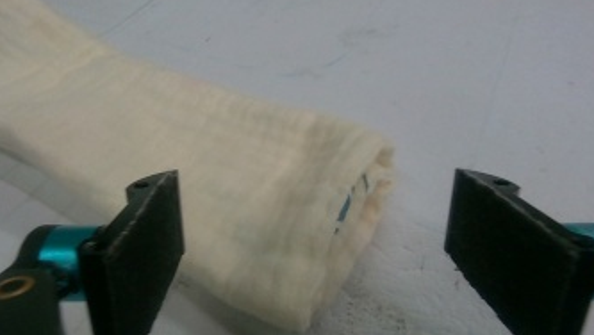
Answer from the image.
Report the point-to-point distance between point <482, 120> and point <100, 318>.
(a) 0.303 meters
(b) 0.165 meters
b
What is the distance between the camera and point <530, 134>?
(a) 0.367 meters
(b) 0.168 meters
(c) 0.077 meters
b
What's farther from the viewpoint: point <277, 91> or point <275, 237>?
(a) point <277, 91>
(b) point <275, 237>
a
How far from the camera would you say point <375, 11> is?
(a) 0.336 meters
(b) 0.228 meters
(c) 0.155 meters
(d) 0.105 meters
b
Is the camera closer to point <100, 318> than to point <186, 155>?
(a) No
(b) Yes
b
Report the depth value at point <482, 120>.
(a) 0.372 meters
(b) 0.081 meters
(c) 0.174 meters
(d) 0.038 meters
c
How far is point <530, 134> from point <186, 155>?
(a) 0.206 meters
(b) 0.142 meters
b
